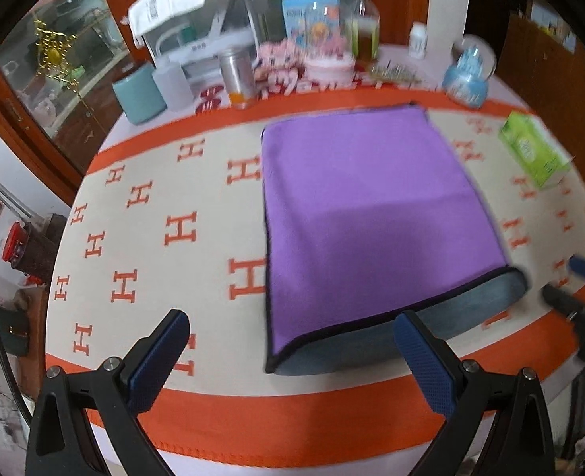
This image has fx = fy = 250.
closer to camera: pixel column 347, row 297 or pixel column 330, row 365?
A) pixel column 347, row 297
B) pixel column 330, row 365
B) pixel column 330, row 365
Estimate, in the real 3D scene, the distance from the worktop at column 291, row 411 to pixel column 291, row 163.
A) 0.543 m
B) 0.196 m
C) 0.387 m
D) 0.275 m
D) 0.275 m
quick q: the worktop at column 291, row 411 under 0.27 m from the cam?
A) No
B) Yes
B) Yes
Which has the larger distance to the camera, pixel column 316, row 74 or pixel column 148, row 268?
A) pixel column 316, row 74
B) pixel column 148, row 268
A) pixel column 316, row 74
